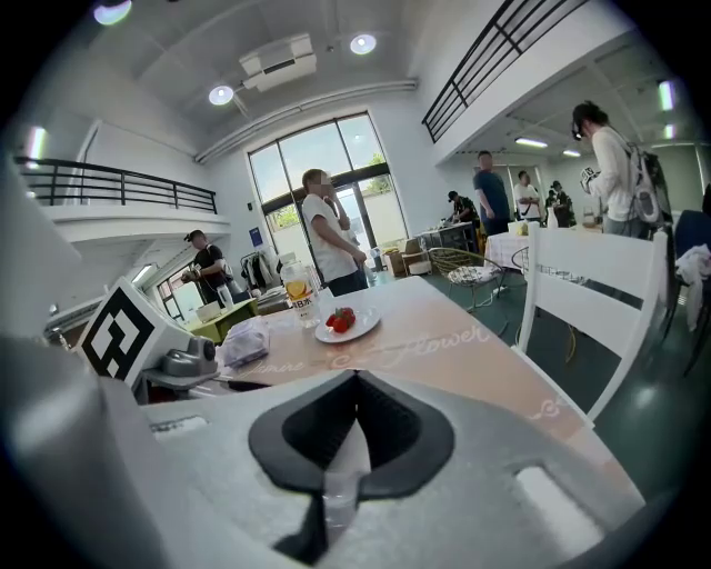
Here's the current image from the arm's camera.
Input: Which of these is closer to the viewer: the spot at (241, 238) or the spot at (373, 409)?
[1] the spot at (241, 238) [2] the spot at (373, 409)
Output: 2
Input: At what distance from the camera does the spot at (366, 229) appear?
[1] 3.88 metres [2] 1.46 metres [3] 2.38 metres [4] 0.90 metres
Output: 1
Input: need distance the spot at (366, 229) to the spot at (216, 228)
[1] 3.62 metres [2] 5.29 metres
Output: 1
